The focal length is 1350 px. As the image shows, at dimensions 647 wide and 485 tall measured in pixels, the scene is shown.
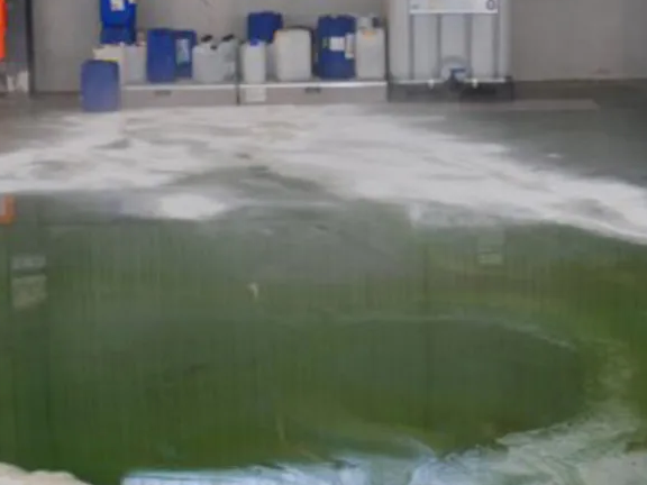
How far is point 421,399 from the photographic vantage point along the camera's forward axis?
5204mm

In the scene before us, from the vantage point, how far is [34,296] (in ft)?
21.5

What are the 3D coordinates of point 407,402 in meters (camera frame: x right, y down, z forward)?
(0.32, 0.61, 5.17)

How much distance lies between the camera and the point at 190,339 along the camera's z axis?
5.89m

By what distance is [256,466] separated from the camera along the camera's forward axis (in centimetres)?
464

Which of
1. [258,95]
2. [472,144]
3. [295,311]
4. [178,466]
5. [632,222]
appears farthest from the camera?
[258,95]

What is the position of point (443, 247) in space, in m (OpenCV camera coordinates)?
(0.64, 0.03, 7.22)

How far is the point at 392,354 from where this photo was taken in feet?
18.6

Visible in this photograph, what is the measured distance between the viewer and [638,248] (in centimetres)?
714

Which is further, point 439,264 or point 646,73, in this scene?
point 646,73

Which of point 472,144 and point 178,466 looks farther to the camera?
point 472,144

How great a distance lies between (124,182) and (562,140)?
333cm

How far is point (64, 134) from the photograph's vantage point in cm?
1066

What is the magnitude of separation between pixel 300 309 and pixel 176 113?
18.3 ft

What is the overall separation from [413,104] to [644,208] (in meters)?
4.13

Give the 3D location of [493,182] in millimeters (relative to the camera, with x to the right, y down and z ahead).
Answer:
(1105, -390, 8721)

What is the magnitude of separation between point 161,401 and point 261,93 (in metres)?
6.98

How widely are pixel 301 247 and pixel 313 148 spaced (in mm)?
2767

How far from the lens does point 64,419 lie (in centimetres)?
507

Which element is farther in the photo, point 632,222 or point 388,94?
point 388,94

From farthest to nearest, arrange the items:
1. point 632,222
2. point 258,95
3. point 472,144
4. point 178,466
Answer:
point 258,95 > point 472,144 > point 632,222 > point 178,466

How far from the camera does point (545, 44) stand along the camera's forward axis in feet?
42.8

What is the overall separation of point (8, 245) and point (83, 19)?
5.65 m
